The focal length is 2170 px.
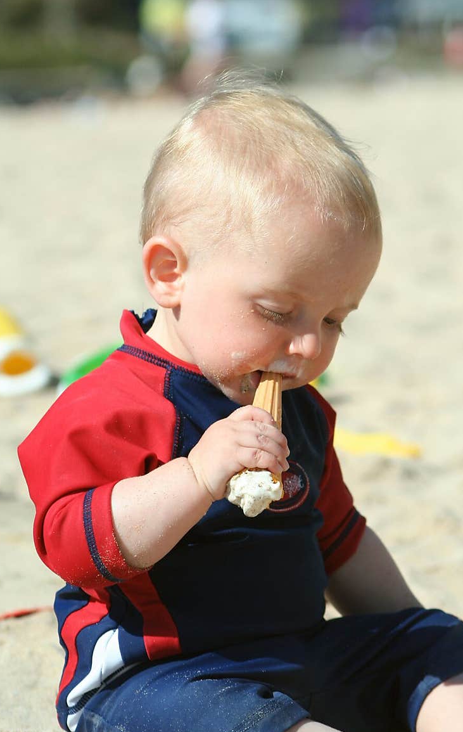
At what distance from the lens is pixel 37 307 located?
35.1ft

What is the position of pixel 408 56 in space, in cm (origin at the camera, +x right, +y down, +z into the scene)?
(418, -731, 5126)

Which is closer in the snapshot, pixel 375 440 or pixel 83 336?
pixel 375 440

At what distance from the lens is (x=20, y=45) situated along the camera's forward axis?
46.4 meters

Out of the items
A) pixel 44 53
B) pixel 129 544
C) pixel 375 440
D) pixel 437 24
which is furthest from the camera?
pixel 437 24

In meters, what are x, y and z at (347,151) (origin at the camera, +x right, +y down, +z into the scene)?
(0.20, -0.38, 3.80)

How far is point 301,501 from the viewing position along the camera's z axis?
402 cm

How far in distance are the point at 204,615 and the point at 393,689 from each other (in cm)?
54

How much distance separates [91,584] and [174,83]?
36.5 m

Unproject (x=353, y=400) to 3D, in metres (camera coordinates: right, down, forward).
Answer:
(0.46, 0.13, 8.18)

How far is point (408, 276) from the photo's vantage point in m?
12.1

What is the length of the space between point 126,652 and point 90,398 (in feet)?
1.44

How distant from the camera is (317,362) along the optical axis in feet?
12.4

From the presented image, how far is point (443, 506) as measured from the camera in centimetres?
616

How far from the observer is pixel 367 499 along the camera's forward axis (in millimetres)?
6214

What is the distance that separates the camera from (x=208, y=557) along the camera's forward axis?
3.79m

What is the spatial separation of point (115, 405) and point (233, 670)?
0.50 metres

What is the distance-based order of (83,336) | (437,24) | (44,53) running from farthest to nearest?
1. (437,24)
2. (44,53)
3. (83,336)

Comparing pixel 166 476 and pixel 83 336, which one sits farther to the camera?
pixel 83 336

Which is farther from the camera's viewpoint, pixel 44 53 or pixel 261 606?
pixel 44 53

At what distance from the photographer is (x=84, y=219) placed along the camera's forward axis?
51.8 feet

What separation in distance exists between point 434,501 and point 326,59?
44875mm

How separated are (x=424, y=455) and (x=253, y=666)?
11.1ft
